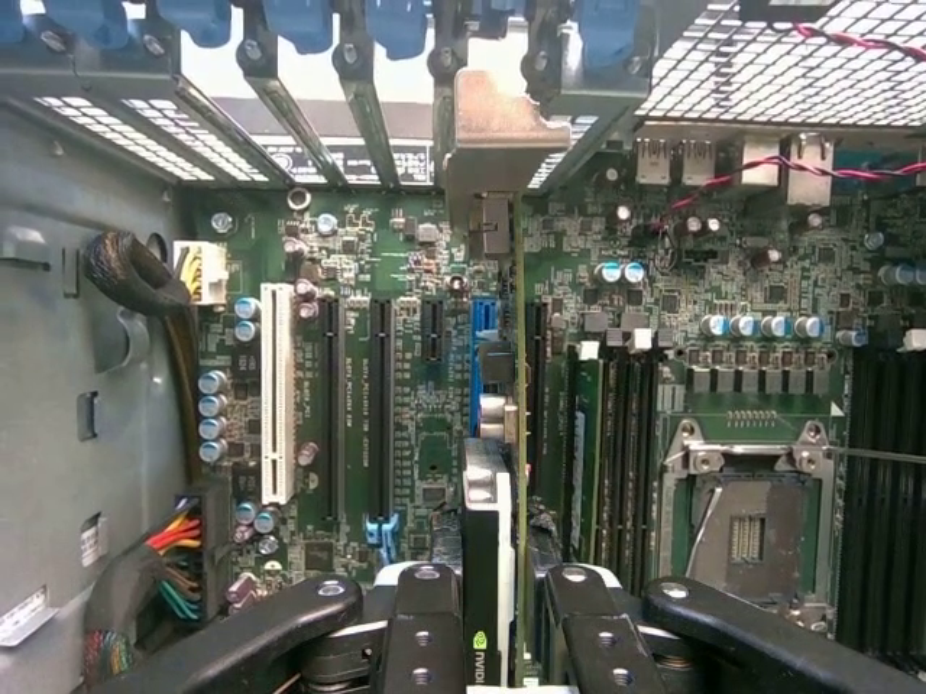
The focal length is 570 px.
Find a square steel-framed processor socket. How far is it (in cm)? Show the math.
Pixel: (744, 522)
Opposite edges: (661, 507), (833, 511)
Span in the image = sqrt((833 - 661)^2 + (511 - 507)^2) = 172 px
Physical span ≈ 7.7 cm
Depth = focal length * physical span / span in the image = 570 * 7.7 / 172 = 25.5 cm
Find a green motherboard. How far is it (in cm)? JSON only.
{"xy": [420, 289], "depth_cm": 23.3}
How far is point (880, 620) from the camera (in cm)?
24.7
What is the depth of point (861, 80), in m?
0.161
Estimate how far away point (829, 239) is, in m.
0.238
